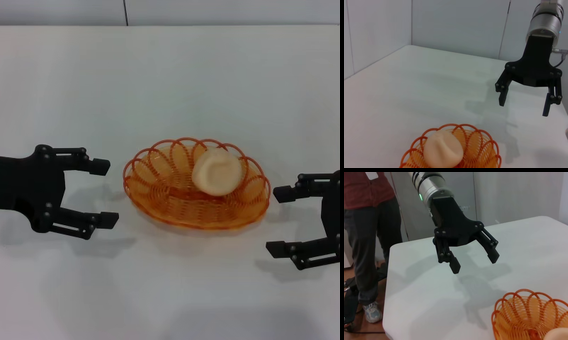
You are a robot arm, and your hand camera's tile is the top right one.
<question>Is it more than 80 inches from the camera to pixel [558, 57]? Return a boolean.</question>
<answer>False</answer>
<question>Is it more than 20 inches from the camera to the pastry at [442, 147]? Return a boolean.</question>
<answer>False</answer>
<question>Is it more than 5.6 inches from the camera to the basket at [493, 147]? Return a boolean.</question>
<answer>True</answer>
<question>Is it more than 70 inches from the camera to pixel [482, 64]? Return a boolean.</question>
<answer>False</answer>
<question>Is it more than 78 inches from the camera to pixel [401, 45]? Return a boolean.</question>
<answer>False</answer>
